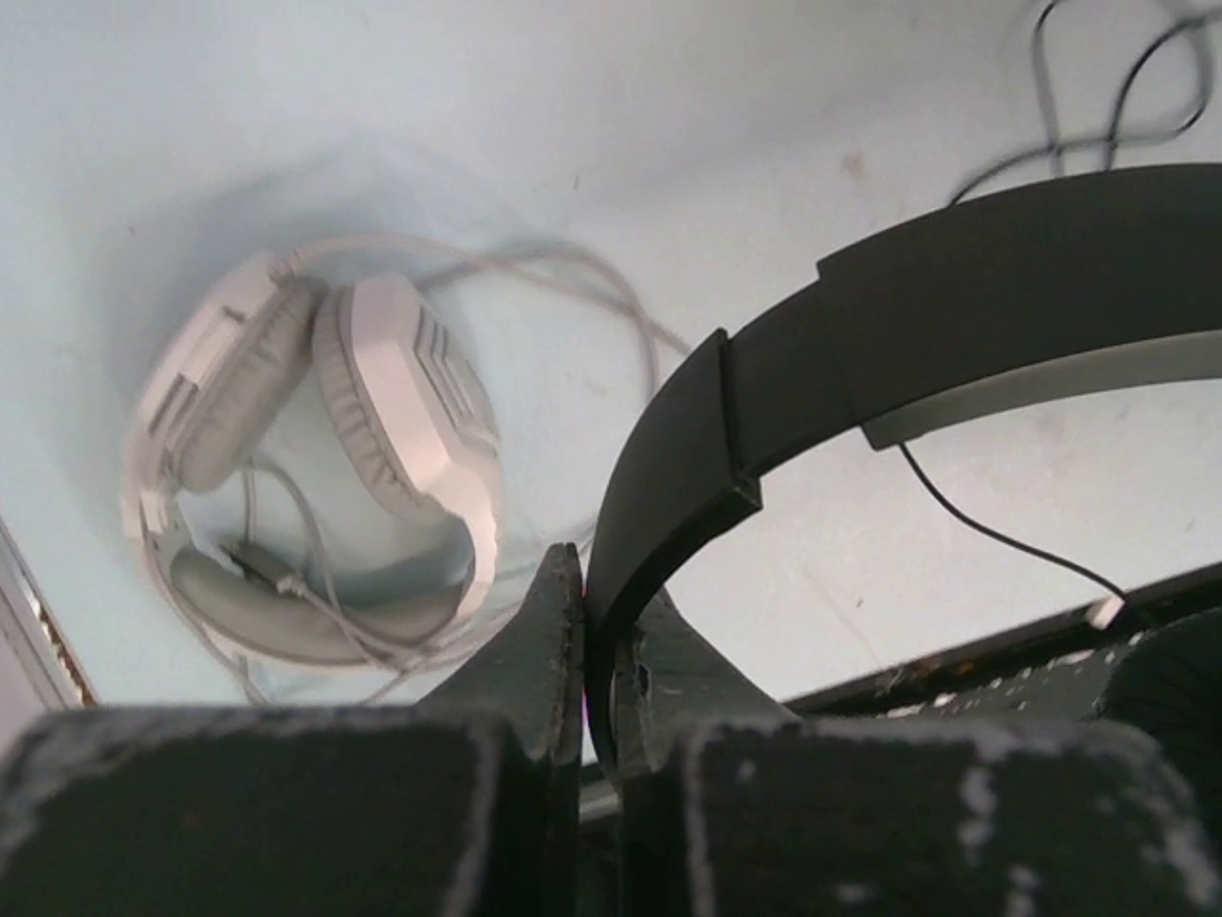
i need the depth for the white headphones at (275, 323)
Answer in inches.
13.6 in

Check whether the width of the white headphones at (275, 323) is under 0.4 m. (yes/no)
Yes

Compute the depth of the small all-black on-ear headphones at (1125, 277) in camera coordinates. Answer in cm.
6.9 cm

